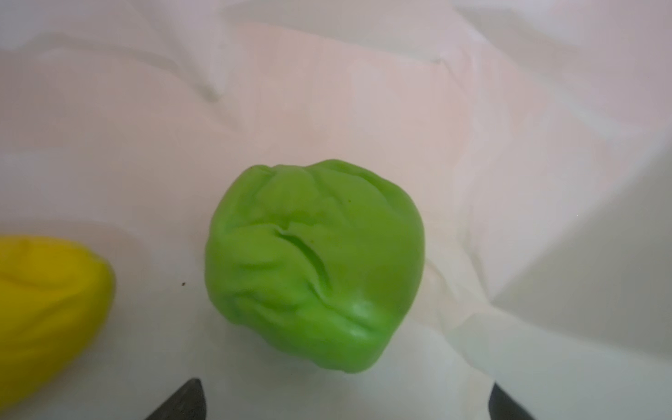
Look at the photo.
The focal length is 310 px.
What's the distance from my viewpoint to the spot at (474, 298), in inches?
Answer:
7in
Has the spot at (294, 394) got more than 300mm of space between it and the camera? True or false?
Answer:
false
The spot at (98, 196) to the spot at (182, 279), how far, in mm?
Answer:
51mm
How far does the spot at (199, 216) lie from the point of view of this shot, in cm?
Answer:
15cm
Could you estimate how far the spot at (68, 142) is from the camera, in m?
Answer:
0.14m
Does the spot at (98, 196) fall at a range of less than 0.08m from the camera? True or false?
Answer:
false
